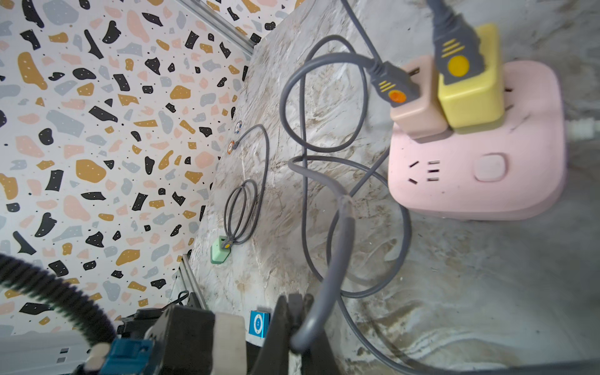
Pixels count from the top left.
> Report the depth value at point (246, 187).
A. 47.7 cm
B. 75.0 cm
A
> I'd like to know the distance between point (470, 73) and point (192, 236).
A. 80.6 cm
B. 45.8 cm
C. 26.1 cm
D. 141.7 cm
A
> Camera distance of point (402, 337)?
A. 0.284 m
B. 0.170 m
B
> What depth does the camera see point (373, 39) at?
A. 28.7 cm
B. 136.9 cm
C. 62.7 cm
A
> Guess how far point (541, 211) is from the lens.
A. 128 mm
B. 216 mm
A
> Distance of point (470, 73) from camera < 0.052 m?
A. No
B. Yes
A
